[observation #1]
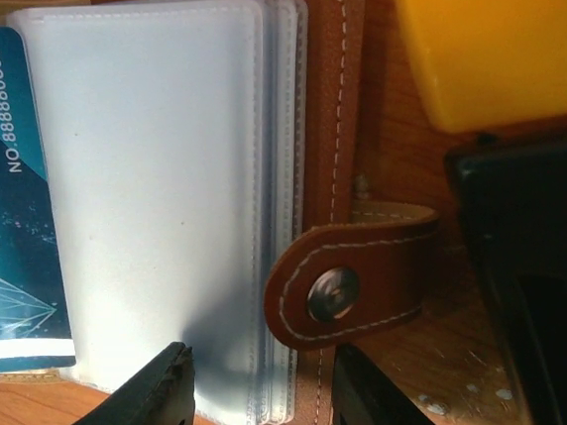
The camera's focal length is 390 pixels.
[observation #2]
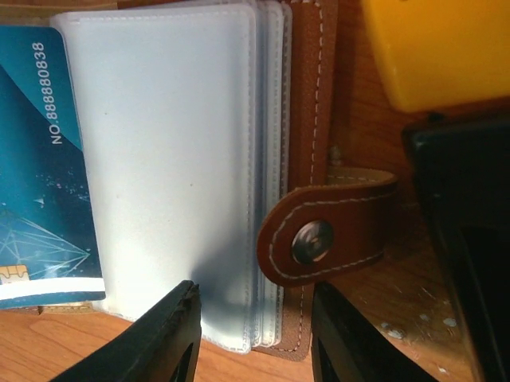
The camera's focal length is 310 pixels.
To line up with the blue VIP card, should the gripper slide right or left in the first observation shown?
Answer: Left.
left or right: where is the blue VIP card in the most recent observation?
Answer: Left.
